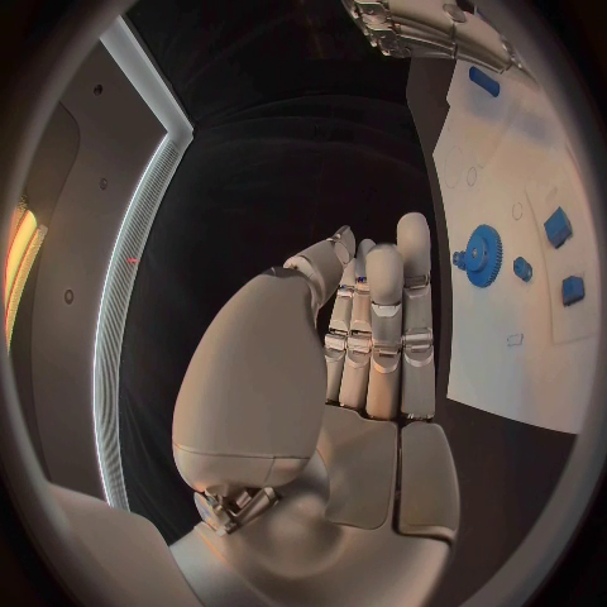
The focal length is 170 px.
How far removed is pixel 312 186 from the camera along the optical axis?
633 millimetres

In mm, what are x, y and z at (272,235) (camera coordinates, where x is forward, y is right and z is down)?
(636, -129, -211)

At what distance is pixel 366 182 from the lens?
1.907ft

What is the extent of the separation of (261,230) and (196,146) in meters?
1.170

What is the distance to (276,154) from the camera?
72.1 cm

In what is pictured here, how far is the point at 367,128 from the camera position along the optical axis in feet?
2.045

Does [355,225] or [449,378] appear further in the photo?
[355,225]

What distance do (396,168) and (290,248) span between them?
1.689 feet

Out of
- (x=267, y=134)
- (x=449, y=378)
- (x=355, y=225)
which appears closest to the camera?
(x=449, y=378)

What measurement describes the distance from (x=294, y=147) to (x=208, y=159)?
26.44 inches

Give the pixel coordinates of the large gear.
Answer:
(481,249)

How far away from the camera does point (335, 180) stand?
613 millimetres

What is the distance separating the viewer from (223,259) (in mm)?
683

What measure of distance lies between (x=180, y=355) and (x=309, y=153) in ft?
3.184

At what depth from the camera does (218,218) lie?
743 mm

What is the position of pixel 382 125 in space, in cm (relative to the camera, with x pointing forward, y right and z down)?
(60.7, 37.3, -69.2)

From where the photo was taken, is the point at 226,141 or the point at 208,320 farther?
the point at 226,141

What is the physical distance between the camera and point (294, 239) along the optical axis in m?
0.610
